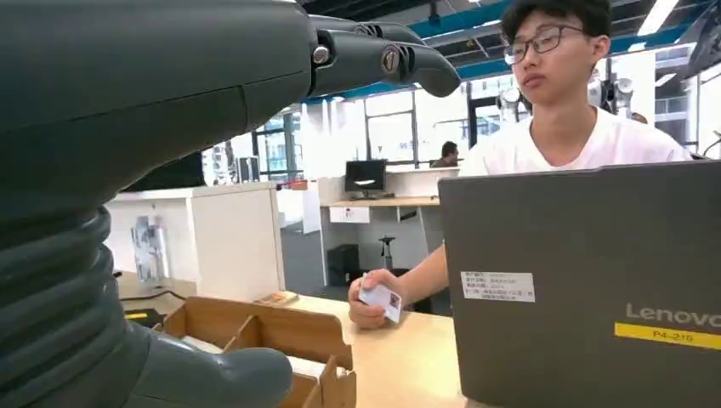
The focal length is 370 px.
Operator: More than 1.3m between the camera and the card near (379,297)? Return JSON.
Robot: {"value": false}
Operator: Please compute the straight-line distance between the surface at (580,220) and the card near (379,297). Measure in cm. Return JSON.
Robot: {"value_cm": 38.3}
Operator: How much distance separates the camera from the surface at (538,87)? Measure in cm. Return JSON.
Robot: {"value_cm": 64.1}
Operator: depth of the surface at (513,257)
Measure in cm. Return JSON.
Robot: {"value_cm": 32.1}
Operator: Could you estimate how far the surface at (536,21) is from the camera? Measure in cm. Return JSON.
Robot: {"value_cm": 60.3}
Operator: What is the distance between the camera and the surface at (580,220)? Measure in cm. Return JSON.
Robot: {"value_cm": 28.8}
